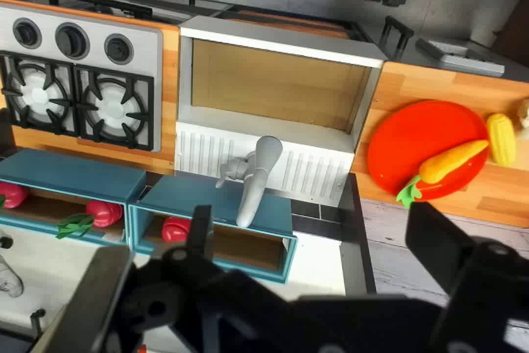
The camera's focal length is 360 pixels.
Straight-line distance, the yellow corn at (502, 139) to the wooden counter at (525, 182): 12cm.
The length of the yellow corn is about 9cm.
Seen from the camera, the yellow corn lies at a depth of 57cm.
